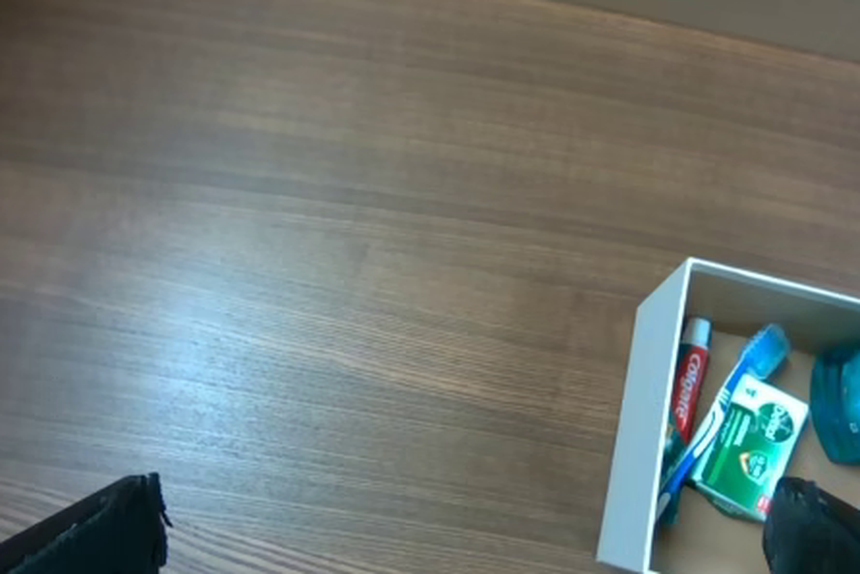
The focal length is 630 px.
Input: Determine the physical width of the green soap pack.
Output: Approximately 46 mm.
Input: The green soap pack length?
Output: 91 mm or so.
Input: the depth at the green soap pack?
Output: The green soap pack sits about 414 mm away.
